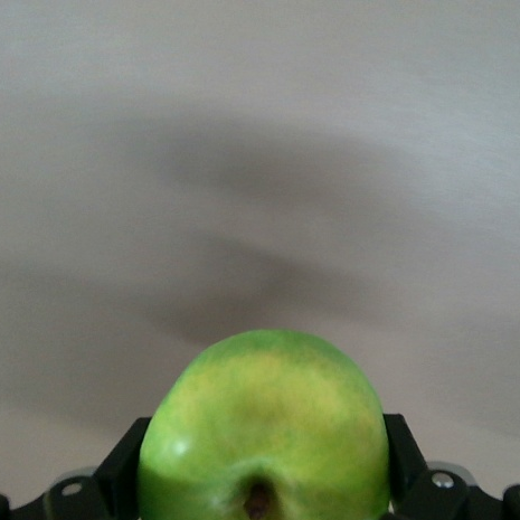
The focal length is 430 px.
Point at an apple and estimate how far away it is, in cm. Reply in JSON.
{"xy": [265, 442], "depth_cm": 11.2}
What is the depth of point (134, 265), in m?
0.310
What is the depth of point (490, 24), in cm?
23.6
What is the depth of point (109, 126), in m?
0.285
